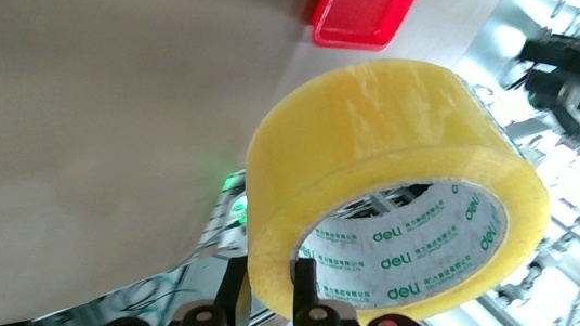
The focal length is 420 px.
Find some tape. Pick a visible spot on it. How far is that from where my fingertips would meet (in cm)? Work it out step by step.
Where the fingertips would meet: at (272, 281), depth: about 16.4 cm
Tape: at (385, 178), depth: about 12.4 cm
Ahead = object depth - fingertip depth = 12.4 - 16.4 = -4.0 cm
Right of the fingertips: about 3.6 cm
Down from the fingertips: about -4.6 cm
Total distance = sqrt(ahead^2 + right^2 + down^2) = sqrt((-4.0)^2 + 3.6^2 + (-4.6)^2) = 7.1 cm
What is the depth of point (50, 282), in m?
0.684
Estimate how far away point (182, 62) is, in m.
0.595
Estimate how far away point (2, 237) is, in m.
0.568
